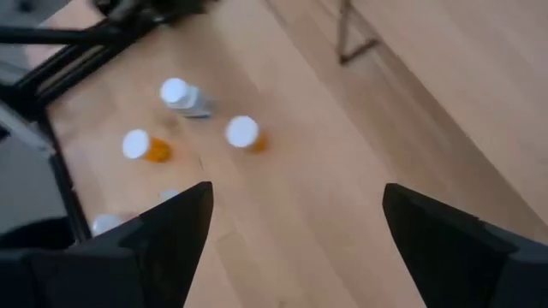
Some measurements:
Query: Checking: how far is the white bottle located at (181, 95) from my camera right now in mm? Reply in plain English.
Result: Its depth is about 401mm.
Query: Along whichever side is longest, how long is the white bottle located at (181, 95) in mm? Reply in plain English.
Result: It comes to about 81mm.
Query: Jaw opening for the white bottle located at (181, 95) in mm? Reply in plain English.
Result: Roughly 45mm.
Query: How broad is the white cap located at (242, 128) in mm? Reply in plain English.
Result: Approximately 45mm.
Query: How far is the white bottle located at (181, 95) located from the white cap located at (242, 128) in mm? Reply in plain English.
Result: I'd say 103mm.
